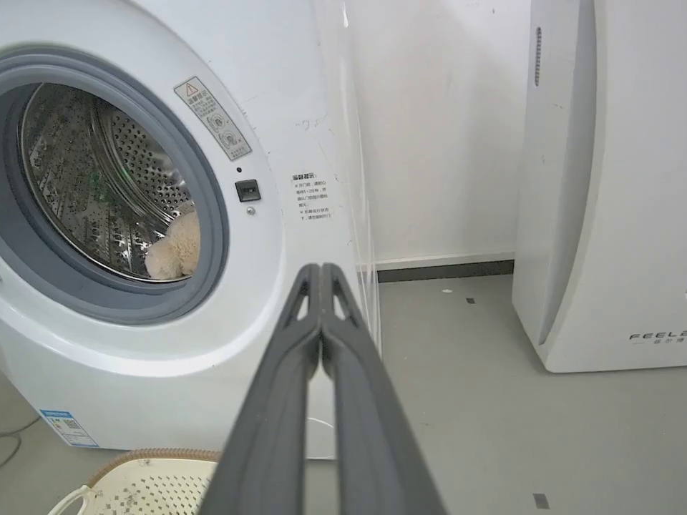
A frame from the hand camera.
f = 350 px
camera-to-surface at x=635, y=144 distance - 43.8 cm
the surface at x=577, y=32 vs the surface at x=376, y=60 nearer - The surface at x=577, y=32
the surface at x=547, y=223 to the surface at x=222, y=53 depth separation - 31.2 cm
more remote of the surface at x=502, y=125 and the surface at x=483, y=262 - The surface at x=483, y=262
